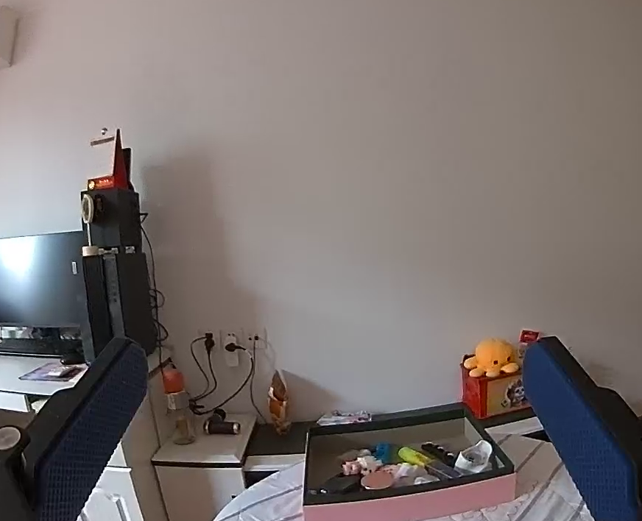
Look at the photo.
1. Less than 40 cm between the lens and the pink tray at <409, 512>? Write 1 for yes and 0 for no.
0
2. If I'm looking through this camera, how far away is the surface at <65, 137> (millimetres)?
It's 1640 mm away.
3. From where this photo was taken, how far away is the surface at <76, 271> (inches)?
The depth is 51.3 in.
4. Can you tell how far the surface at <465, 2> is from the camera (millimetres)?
The camera is 1637 mm from the surface at <465, 2>.
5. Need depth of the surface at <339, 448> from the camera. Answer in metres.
About 0.735 m from the camera.
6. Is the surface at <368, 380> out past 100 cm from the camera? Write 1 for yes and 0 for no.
1
